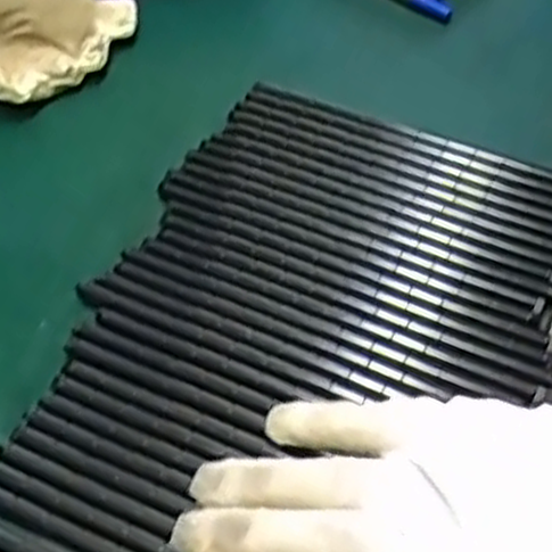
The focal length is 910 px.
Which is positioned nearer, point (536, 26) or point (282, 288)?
point (282, 288)

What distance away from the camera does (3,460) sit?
1.088 feet

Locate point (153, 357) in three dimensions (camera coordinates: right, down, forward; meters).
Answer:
(-0.048, 0.032, 0.355)

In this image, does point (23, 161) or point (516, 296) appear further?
point (23, 161)

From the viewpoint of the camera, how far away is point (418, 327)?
14.20 inches

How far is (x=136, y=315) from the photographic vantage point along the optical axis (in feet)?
1.21

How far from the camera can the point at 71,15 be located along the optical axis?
0.46 meters

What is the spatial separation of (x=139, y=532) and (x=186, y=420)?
44 millimetres

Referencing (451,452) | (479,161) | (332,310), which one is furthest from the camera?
(479,161)

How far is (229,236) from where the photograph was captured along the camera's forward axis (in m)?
0.39

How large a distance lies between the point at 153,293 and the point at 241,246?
0.04 m

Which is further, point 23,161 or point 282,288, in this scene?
point 23,161

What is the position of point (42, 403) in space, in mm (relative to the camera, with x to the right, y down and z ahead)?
(-88, 48, 346)

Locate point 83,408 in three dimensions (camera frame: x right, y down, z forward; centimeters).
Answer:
(-7.2, 4.9, 34.4)

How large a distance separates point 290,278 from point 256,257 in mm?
18

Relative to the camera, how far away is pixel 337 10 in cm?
51.4

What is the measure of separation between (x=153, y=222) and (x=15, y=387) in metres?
0.09

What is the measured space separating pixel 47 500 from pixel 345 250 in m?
0.15

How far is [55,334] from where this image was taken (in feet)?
1.21

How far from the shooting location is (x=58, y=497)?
0.32 metres

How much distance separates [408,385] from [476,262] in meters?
0.07

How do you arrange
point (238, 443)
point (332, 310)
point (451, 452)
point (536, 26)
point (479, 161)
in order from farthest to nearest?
point (536, 26), point (479, 161), point (332, 310), point (238, 443), point (451, 452)

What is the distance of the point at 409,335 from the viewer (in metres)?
0.36
